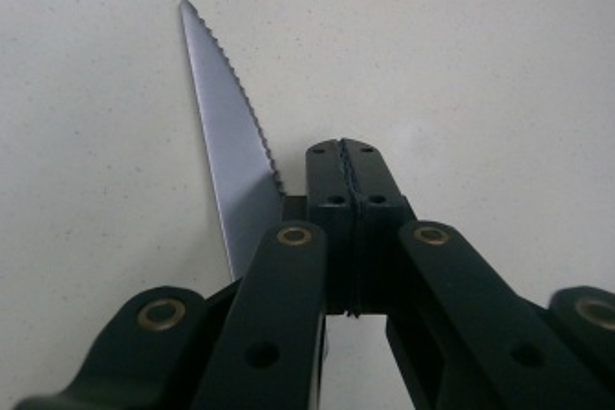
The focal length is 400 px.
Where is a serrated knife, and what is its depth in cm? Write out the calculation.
Position in the image: (229, 143)
Opposite edges: (205, 140), (259, 130)
Span in pixels = sqrt((259 - 205)^2 + (140 - 130)^2) = 55 px
True span: about 1.4 cm
Depth = focal length * true span / span in pixels = 400 * 1.4 / 55 = 10.2 cm
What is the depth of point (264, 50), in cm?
11.5
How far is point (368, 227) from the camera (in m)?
0.080
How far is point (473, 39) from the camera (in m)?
0.141
